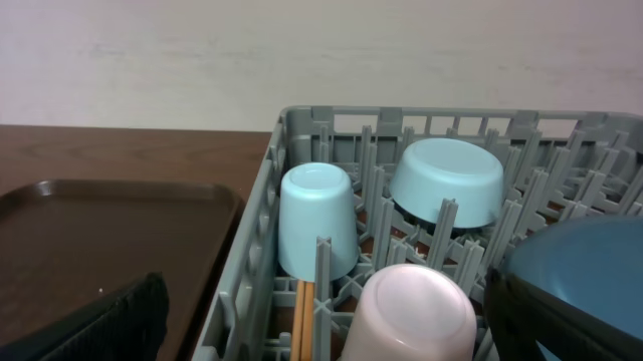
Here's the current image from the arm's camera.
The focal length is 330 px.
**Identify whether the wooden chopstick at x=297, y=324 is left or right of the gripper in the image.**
left

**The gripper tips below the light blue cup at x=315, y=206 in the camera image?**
yes

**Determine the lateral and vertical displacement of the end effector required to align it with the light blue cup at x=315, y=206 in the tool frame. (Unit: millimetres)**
left: 3 mm; down: 51 mm

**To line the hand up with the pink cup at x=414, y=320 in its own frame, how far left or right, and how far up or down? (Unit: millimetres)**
right: 45 mm; down: 52 mm

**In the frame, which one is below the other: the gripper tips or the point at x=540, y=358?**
the point at x=540, y=358

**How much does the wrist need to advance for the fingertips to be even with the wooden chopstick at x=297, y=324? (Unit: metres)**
0.107 m

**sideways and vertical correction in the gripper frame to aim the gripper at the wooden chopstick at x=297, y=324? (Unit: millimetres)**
left: 16 mm; down: 132 mm

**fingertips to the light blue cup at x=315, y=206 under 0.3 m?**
yes

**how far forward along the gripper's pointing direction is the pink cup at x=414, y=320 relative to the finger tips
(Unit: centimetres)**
3.9 cm

